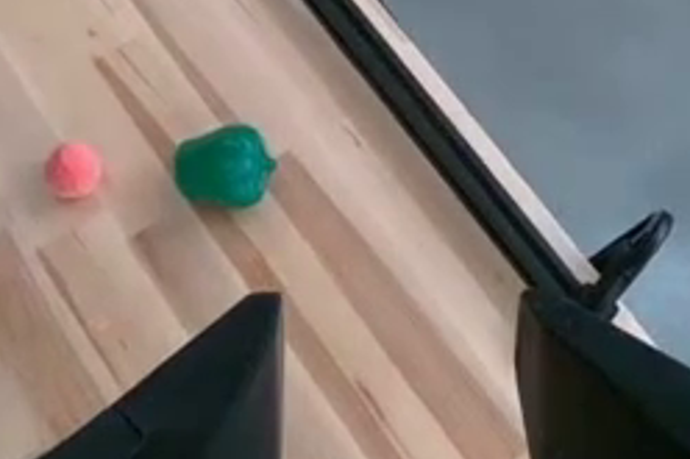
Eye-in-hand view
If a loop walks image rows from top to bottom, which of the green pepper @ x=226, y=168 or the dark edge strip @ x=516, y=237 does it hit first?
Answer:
The green pepper.
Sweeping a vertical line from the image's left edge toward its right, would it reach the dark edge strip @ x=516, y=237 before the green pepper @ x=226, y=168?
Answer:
No.
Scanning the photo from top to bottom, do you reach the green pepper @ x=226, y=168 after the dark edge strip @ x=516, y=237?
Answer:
No.
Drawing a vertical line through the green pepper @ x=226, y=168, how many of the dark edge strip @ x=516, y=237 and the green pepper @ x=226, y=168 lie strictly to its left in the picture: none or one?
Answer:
None.
